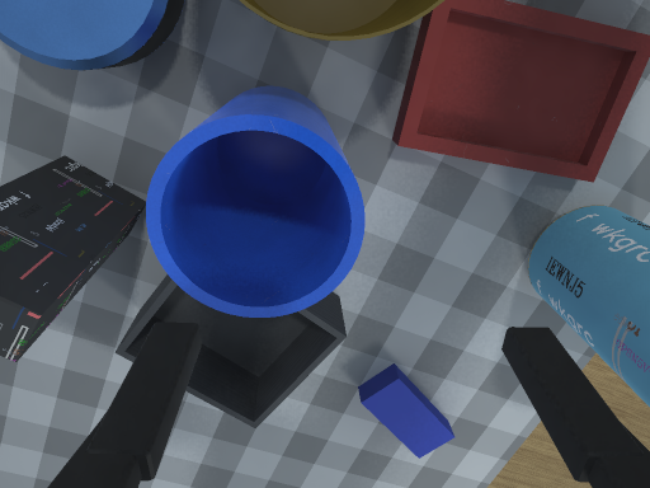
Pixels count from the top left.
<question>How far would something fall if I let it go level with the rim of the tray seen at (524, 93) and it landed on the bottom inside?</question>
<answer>8 millimeters</answer>
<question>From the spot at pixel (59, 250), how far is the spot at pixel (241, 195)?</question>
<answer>93 millimeters</answer>
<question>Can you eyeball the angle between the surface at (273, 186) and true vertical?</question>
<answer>90°</answer>
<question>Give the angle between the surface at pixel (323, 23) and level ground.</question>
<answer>0°</answer>
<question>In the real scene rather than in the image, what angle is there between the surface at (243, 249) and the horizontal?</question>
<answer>90°</answer>
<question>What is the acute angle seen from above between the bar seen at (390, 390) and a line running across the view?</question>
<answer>51°</answer>
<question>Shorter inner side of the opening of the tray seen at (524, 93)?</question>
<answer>56 millimeters</answer>
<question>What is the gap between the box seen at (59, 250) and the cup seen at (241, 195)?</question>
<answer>40 millimeters</answer>
